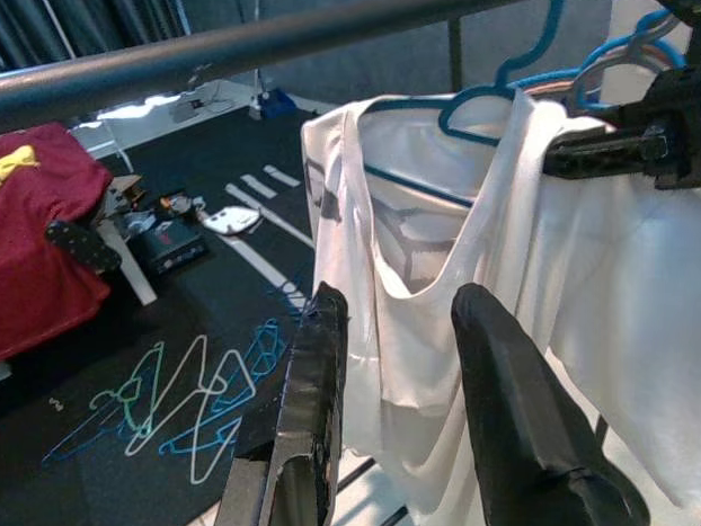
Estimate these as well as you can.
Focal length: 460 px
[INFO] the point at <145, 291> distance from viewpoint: 1.467 metres
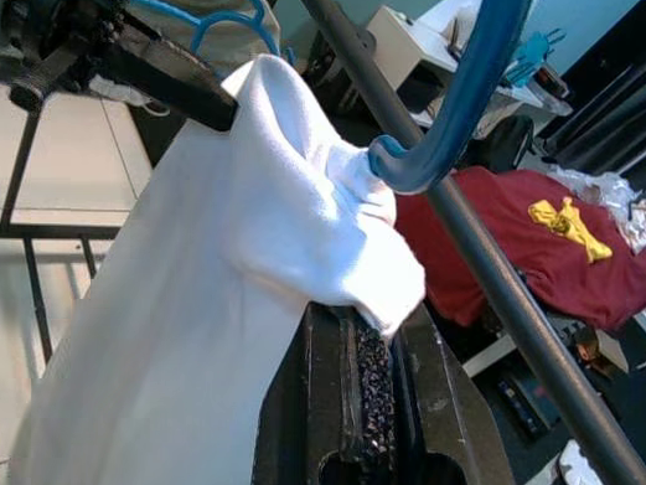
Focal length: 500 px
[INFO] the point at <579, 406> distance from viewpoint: 0.230 metres
